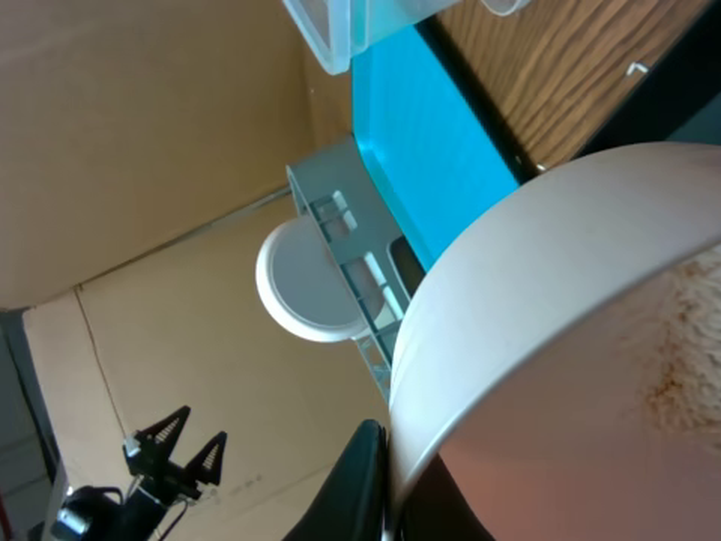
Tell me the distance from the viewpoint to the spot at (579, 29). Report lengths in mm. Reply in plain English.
Seen from the camera, the spot at (579, 29) lies at a depth of 212 millimeters.
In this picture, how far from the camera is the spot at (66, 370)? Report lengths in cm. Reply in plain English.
The camera sees the spot at (66, 370) at a depth of 112.0 centimeters.
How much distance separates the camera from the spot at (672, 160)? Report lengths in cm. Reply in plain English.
The distance between the lens and the spot at (672, 160) is 7.6 centimeters.
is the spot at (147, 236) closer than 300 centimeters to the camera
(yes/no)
yes
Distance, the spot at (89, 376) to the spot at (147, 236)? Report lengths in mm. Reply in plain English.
The direct distance between the spot at (89, 376) and the spot at (147, 236) works out to 351 millimeters.
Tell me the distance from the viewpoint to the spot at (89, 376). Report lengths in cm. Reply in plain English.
The spot at (89, 376) is at a depth of 112.3 centimeters.
